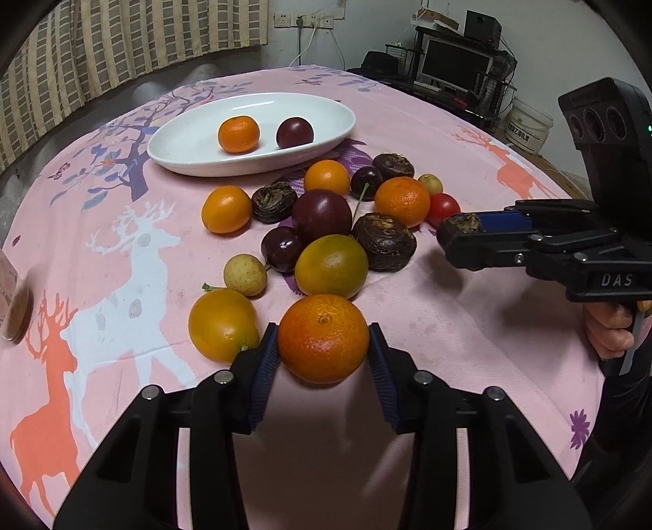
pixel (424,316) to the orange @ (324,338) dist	0.07 meters
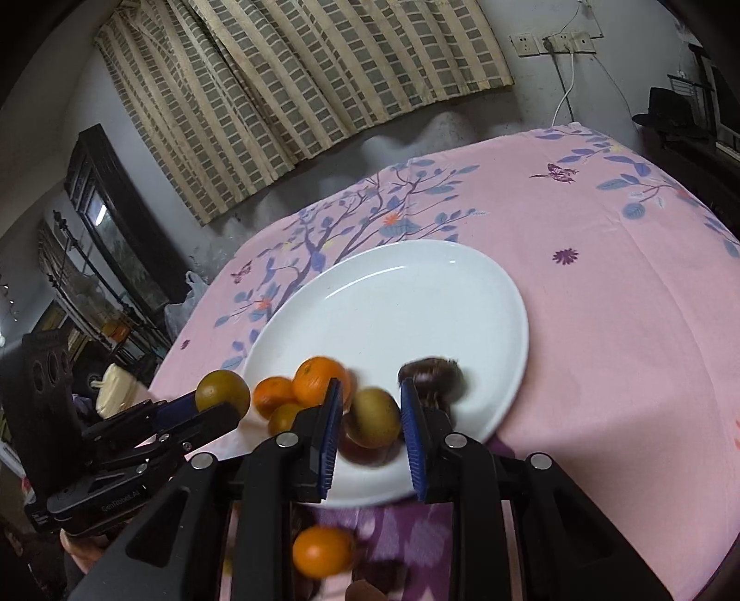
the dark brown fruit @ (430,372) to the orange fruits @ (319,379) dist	0.08 meters
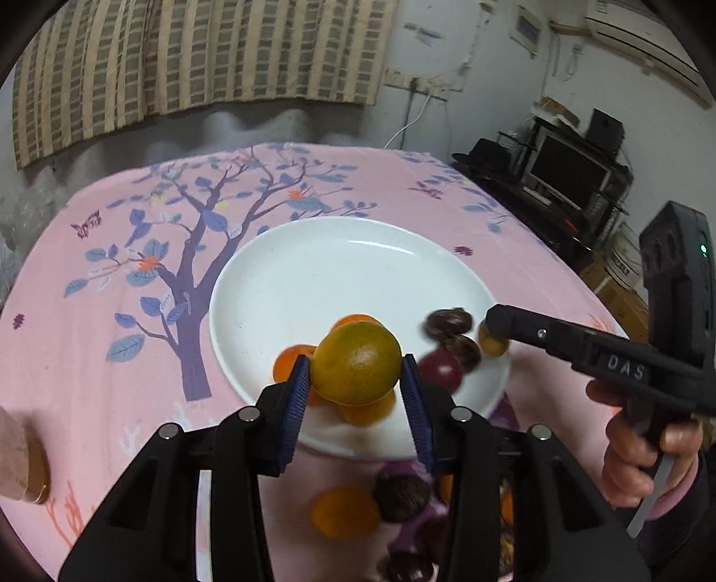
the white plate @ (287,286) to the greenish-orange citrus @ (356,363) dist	0.16 meters
